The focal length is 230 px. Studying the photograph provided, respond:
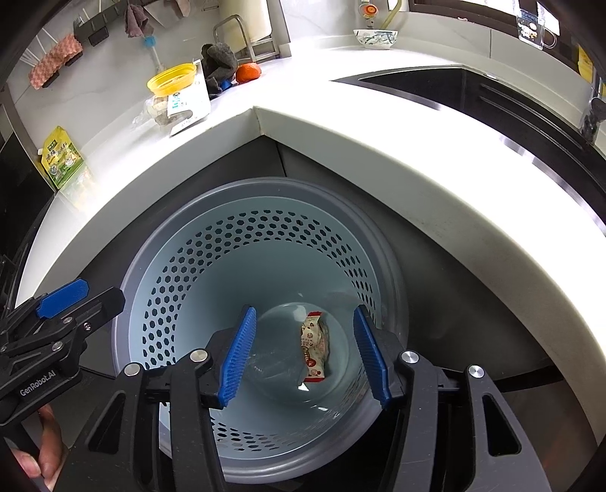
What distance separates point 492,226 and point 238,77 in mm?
394

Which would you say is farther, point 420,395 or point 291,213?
point 291,213

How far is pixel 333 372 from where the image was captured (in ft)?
1.133

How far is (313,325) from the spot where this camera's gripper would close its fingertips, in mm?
256

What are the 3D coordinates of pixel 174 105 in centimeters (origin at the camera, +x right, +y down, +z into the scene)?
(-15.7, -18.6, 20.5)

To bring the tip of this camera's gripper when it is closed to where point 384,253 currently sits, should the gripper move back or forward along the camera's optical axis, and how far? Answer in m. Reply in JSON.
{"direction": "forward", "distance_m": 0.025}

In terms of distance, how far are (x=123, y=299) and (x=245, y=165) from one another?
0.192m

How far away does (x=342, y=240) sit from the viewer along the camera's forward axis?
0.211 metres

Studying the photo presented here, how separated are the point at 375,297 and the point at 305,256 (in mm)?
134

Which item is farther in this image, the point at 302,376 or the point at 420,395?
the point at 302,376

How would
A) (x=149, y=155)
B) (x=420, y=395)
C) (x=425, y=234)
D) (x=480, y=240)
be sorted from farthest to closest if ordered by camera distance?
(x=149, y=155), (x=425, y=234), (x=480, y=240), (x=420, y=395)

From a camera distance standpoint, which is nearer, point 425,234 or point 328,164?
point 425,234

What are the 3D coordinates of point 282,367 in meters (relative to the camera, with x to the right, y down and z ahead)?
(-0.036, 0.178, 0.353)

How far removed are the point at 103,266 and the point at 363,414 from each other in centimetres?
28.7

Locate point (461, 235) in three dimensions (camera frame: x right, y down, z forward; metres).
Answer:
(0.080, -0.012, 0.099)

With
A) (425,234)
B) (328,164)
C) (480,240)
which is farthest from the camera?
(328,164)

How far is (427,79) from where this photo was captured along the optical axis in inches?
10.14

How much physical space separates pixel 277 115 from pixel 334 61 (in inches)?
10.63

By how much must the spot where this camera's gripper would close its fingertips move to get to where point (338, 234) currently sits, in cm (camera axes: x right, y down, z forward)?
(3.0, -5.9, 8.3)

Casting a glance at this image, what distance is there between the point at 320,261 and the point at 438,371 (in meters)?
0.219

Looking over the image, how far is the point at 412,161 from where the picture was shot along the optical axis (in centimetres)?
10.6

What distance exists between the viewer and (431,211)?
109mm

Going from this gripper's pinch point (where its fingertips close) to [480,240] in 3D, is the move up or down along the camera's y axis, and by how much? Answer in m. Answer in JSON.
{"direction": "up", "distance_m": 0.045}

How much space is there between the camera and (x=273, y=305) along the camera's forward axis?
414 millimetres

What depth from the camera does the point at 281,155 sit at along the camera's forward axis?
0.890ft

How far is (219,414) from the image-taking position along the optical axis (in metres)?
0.203

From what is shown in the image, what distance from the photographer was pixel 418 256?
15.4cm
